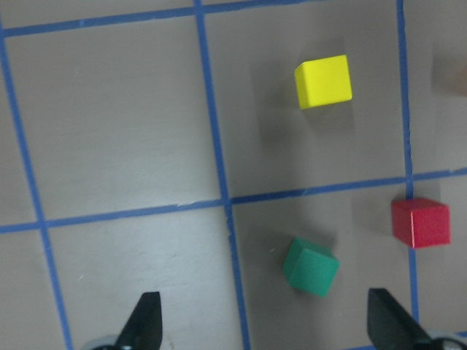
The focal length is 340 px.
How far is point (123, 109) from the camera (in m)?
0.45
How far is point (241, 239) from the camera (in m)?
0.48
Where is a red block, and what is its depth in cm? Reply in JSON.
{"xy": [420, 219], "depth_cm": 43.3}
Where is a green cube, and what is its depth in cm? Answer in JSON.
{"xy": [310, 266], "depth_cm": 44.1}
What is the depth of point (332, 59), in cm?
40.1
